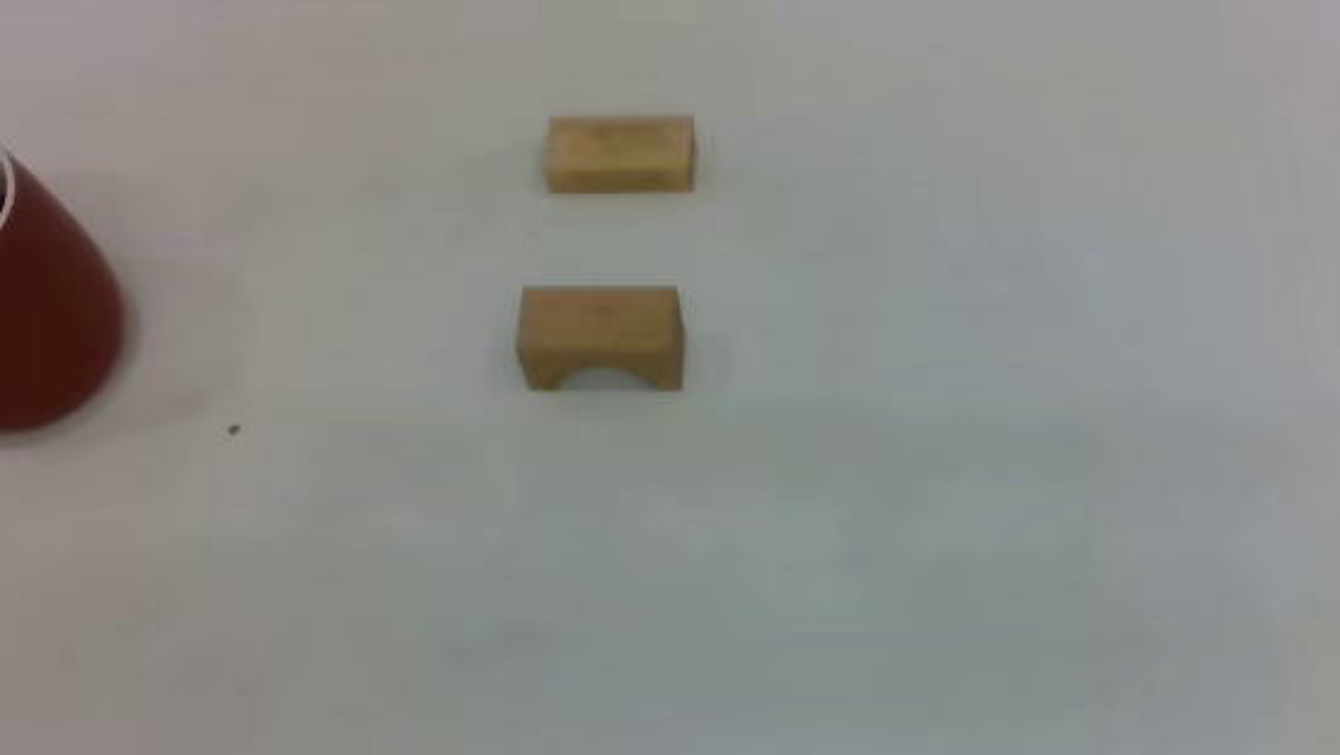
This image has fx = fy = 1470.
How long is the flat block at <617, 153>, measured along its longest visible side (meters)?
0.063 meters.
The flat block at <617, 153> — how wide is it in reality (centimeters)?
3.3 centimeters.
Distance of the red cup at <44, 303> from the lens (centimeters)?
54.2 centimeters.
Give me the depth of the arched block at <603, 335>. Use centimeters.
55.4 centimeters.
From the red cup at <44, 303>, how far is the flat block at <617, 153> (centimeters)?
22.8 centimeters.
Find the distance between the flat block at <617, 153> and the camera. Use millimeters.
616 millimeters.
